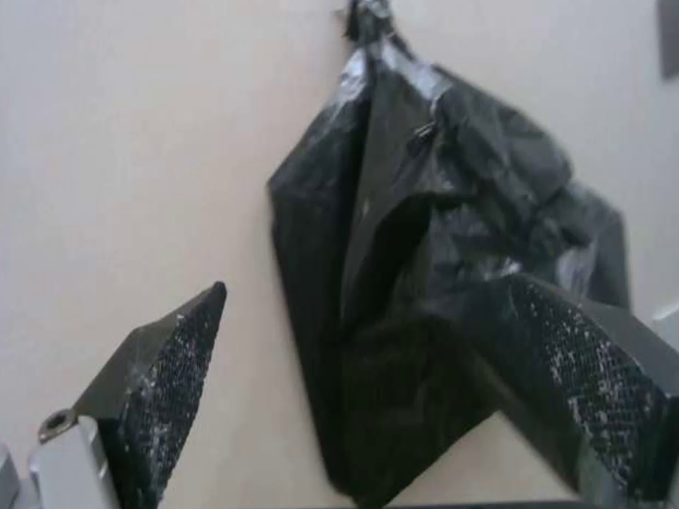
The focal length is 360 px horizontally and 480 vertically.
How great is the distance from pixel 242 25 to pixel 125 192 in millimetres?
158

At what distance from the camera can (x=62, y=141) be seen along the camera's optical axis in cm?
27.4

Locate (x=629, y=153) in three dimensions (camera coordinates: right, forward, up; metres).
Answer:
(0.417, 0.506, 0.109)

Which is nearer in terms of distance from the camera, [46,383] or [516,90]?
[46,383]

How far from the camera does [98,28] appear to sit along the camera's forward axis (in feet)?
0.902

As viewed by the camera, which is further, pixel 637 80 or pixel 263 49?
pixel 637 80

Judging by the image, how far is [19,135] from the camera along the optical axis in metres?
0.264

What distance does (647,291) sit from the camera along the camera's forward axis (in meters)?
0.569

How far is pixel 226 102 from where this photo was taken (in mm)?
320

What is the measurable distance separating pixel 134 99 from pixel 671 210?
747mm

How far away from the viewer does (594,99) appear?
1.536ft

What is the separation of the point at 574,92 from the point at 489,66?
0.426 ft

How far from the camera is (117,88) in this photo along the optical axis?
28.4 cm

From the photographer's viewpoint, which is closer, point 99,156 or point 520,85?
point 99,156

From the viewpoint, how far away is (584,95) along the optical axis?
18.17 inches

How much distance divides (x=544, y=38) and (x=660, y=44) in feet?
0.676

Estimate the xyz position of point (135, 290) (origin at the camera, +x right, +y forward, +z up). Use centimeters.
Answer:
(-17.4, 30.5, -2.3)
